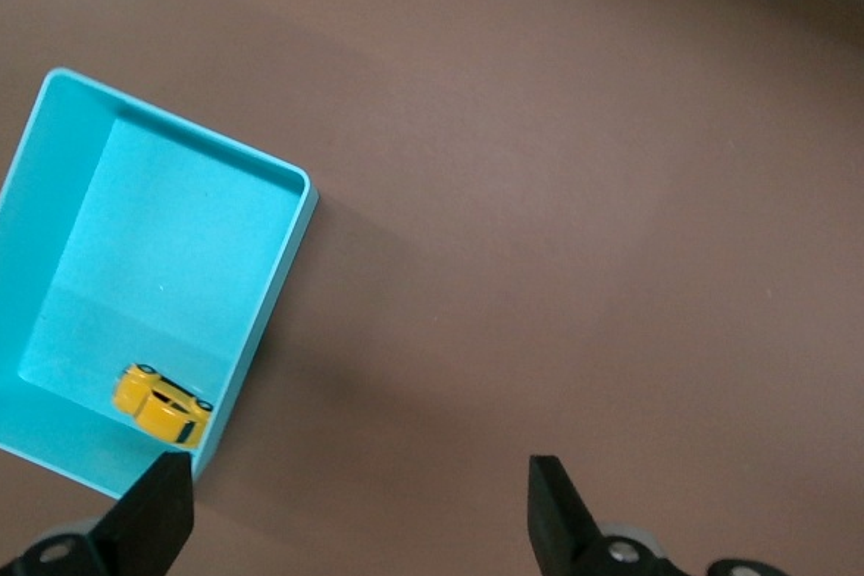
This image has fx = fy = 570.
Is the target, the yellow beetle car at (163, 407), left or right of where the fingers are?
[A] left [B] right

[A] left

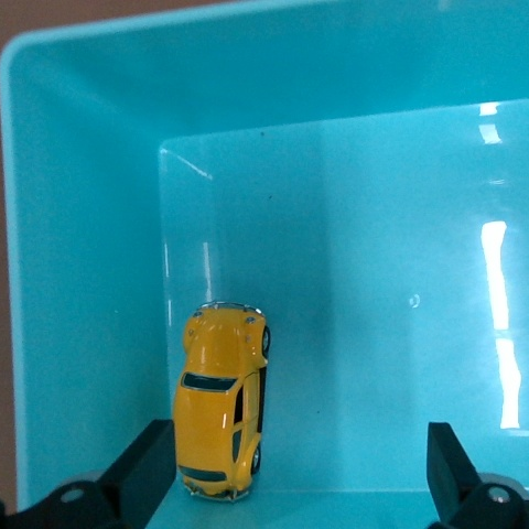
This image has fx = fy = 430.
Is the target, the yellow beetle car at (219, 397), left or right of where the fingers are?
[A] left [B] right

[A] left

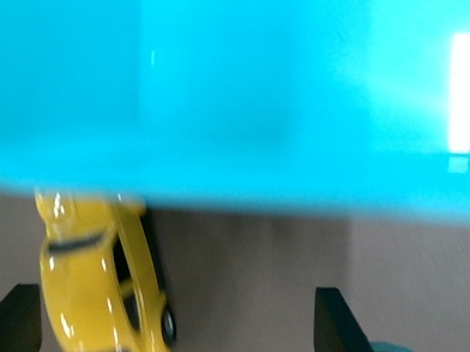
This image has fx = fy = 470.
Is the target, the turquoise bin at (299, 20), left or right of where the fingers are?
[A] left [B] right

[B] right

